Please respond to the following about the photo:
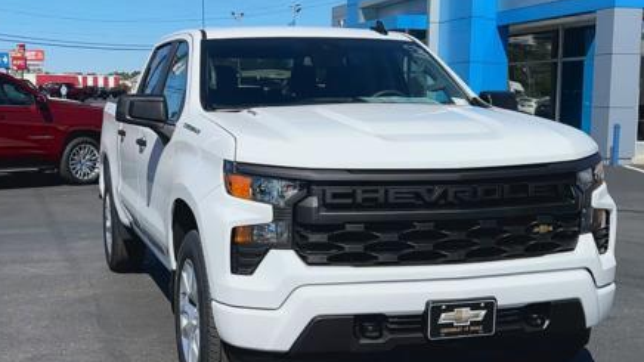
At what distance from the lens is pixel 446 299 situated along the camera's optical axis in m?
3.86

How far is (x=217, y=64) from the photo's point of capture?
541 cm

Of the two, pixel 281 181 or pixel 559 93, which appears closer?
pixel 281 181

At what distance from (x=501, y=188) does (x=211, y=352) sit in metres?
1.53

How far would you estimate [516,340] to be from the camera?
4.07 meters

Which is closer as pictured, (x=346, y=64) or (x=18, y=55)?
(x=346, y=64)

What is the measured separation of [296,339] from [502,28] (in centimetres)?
2264

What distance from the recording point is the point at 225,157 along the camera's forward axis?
4.08 meters

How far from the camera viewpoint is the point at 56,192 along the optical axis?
14558 millimetres

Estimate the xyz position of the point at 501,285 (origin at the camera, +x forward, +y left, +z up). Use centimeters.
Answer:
(395, -78, -46)

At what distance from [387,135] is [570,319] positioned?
1192mm

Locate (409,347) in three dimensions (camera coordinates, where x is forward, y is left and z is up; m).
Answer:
(3.94, -0.38, -0.73)

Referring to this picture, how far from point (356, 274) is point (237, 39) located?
2294 mm

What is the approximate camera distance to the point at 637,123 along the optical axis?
2087 cm

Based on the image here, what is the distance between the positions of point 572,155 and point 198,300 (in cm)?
187

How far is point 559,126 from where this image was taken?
15.3 feet

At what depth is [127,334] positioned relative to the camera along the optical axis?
6009 mm

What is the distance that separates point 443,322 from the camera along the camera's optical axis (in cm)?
388

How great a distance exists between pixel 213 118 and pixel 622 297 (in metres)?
3.93

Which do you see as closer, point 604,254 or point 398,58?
point 604,254

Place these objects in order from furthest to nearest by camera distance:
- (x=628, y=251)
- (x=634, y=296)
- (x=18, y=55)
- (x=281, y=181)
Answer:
1. (x=18, y=55)
2. (x=628, y=251)
3. (x=634, y=296)
4. (x=281, y=181)

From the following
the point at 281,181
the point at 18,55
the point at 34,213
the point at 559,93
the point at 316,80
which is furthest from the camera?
the point at 18,55

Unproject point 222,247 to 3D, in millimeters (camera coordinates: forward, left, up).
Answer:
(3976, 432, -289)
